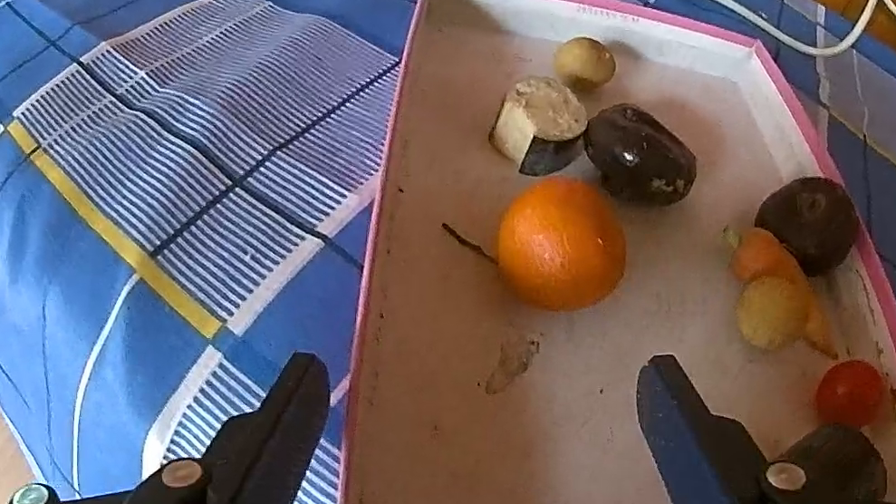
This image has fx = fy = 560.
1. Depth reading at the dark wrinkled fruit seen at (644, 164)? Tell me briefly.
Close to 7.5 in.
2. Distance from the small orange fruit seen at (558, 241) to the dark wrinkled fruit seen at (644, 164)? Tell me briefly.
I get 2.3 in.
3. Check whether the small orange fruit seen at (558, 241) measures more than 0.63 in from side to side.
Yes
